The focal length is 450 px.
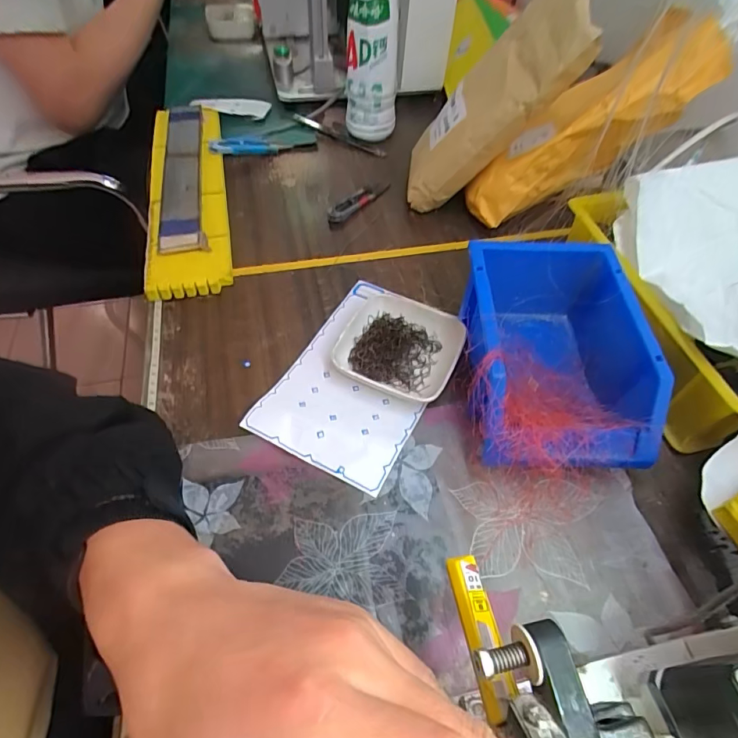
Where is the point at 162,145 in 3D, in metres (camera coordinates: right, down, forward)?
(-0.258, -0.278, 0.574)

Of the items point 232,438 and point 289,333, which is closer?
point 232,438

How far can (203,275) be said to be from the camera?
0.444m

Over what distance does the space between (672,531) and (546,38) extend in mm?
421

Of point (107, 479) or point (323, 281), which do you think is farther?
point (323, 281)

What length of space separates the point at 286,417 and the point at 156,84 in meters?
0.866

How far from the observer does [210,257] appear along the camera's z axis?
18.12 inches

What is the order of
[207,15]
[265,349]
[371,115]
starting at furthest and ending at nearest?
1. [207,15]
2. [371,115]
3. [265,349]

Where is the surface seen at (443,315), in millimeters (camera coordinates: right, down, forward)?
(68, -49, 416)

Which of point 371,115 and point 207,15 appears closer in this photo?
point 371,115

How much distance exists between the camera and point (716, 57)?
0.386 metres

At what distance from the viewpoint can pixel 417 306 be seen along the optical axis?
0.423 meters

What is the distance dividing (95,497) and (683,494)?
392 millimetres

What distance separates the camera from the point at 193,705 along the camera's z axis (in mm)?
130

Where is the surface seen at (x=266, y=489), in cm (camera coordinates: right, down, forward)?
(-7.5, 8.8, 32.3)

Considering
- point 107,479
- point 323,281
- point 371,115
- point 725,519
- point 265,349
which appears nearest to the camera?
point 107,479

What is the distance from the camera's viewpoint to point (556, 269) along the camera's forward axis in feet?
1.284

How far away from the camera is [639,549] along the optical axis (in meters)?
0.307

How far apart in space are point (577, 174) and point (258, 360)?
0.378m

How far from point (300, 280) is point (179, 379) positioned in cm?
15.8

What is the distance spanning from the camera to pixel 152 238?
1.540 ft

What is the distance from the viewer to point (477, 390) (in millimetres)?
306

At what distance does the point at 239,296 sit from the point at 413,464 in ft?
0.791
